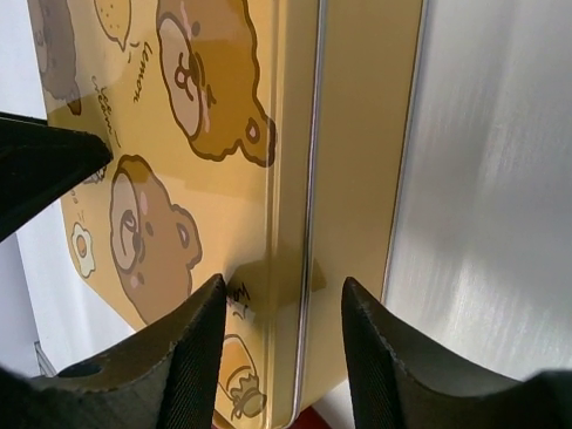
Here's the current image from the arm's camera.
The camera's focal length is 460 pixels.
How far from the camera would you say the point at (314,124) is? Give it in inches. In this image, the depth of the point at (314,124) is roughly 4.7 inches.
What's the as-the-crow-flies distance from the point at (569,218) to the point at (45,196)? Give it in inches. The distance of the point at (569,218) from the point at (45,196) is about 7.1 inches.
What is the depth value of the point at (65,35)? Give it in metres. The point at (65,35) lies at roughly 0.197 metres from the camera.
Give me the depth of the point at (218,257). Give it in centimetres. The point at (218,257) appears at a camera distance of 14.7 centimetres.
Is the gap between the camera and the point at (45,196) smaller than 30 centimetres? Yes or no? yes
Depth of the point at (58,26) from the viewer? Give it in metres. Measured from the camera, the point at (58,26) is 0.201 metres away.
